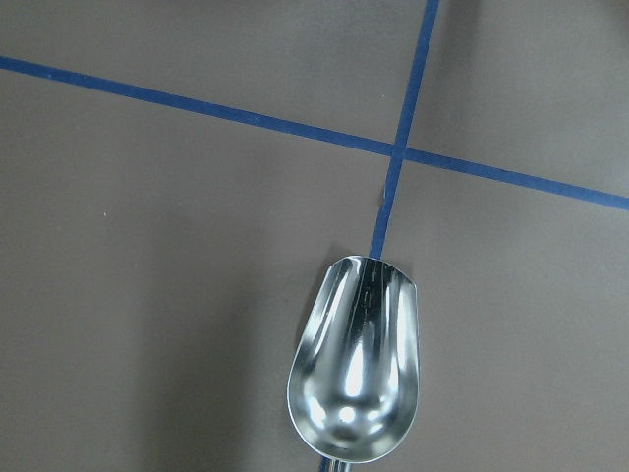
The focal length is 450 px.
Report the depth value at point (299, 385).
About 345 millimetres from the camera.

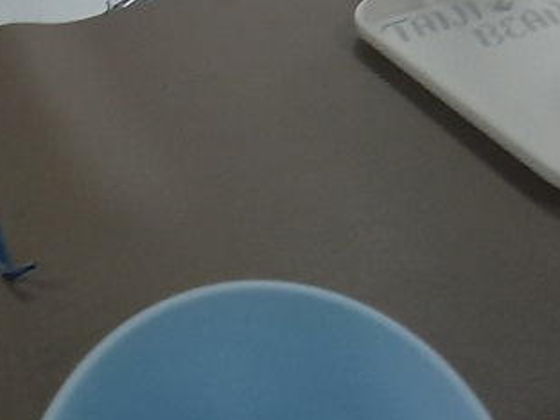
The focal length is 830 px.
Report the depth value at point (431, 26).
About 504 millimetres from the camera.

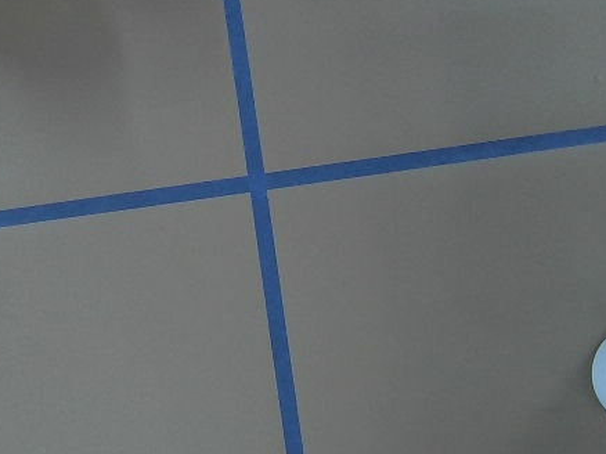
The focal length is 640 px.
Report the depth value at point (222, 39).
About 384 millimetres from the camera.

